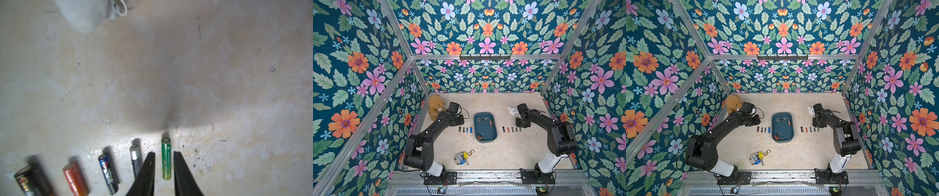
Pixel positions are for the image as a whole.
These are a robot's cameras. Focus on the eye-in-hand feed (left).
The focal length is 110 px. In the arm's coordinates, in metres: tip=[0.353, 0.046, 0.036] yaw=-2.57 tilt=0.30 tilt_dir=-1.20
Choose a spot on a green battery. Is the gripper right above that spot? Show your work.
Green battery: pixel (165, 161)
Going straight down, the gripper lands at: (163, 148)
Offset right in the picture ≈ 0.002 m
Offset up in the picture ≈ -0.015 m
Picture right, in the arm's axes = (cos(yaw), sin(yaw)) = (cos(-2.57), sin(-2.57)) = (-0.841, -0.541)
Picture up, in the arm's axes = (-sin(yaw), cos(yaw)) = (0.541, -0.841)
Move = offset right * picture right + offset up * picture up = 0.002 * (-0.841, -0.541) + (-0.015) * (0.541, -0.841) = (-0.010, 0.012) m
Target = tip + move = (0.353, 0.046) + (-0.010, 0.012) = (0.343, 0.058) m
Distance to move = sqrt((-0.010)^2 + 0.012^2) = 0.016 m
Lined up (within 0.02 m)? 0.016 < 0.02, so yes
